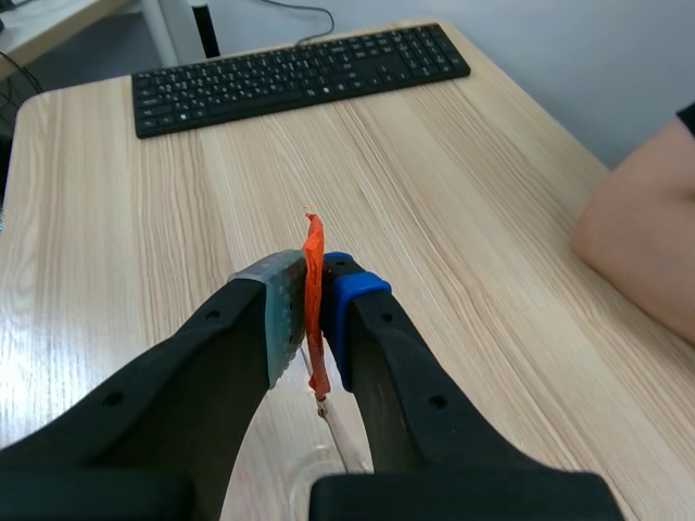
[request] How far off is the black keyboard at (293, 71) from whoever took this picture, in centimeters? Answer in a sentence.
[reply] Measured from the camera, the black keyboard at (293, 71) is 53.5 centimeters away.
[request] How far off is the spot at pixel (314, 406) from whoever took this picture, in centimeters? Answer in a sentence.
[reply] Measured from the camera, the spot at pixel (314, 406) is 30.4 centimeters away.
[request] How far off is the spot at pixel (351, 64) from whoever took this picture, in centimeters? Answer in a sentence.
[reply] Measured from the camera, the spot at pixel (351, 64) is 54.6 centimeters away.
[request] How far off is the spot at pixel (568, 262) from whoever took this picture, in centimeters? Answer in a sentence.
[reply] Measured from the camera, the spot at pixel (568, 262) is 37.7 centimeters away.
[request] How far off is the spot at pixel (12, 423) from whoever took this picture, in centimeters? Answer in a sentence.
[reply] Measured from the camera, the spot at pixel (12, 423) is 30.1 centimeters away.
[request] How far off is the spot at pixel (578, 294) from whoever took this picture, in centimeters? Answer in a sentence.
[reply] Measured from the camera, the spot at pixel (578, 294) is 35.6 centimeters away.
